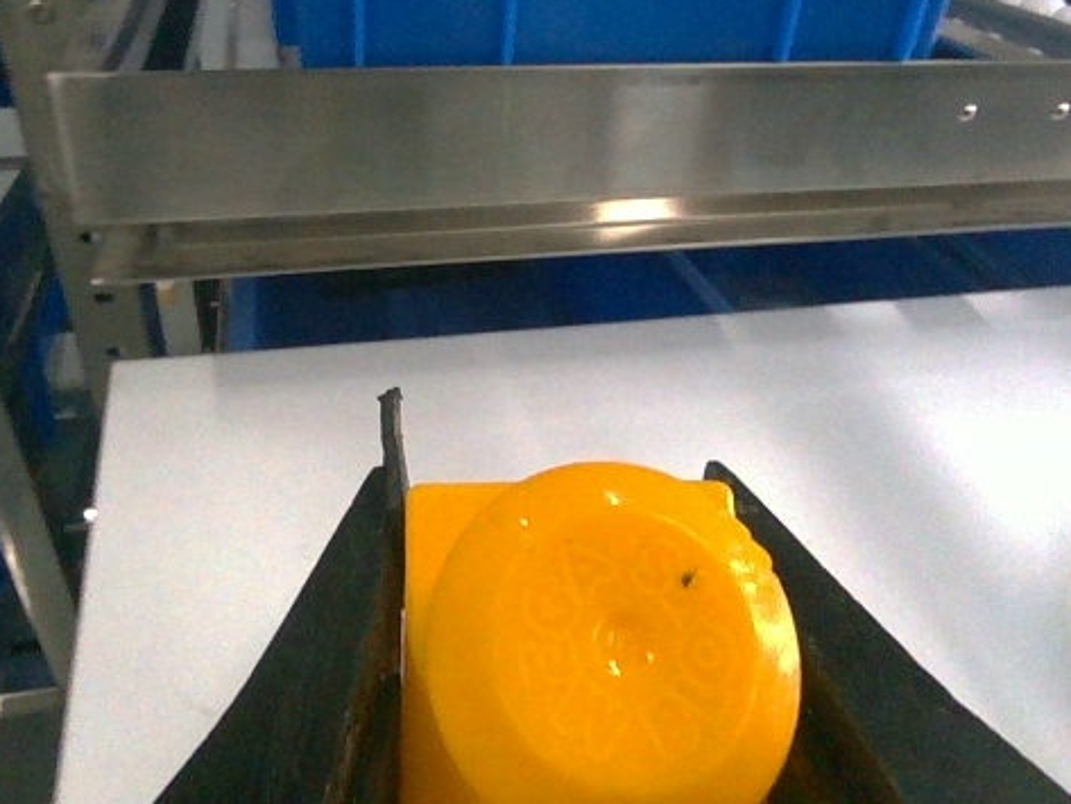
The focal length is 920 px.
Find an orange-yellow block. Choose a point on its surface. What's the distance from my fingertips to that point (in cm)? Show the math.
Where the fingertips would meet: pixel (543, 506), depth ≈ 10.0 cm
Orange-yellow block: pixel (594, 653), depth ≈ 6.5 cm
Ahead = object depth - fingertip depth = 6.5 - 10.0 = -3.5 cm
Right of the fingertips ≈ 0.1 cm
Down from the fingertips ≈ 0.3 cm
Distance = √(ahead² + right² + down²) = √((-3.5)² + 0.1² + 0.3²) = 3.5 cm
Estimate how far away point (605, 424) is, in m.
0.491
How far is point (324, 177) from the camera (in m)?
0.414
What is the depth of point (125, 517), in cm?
42.2
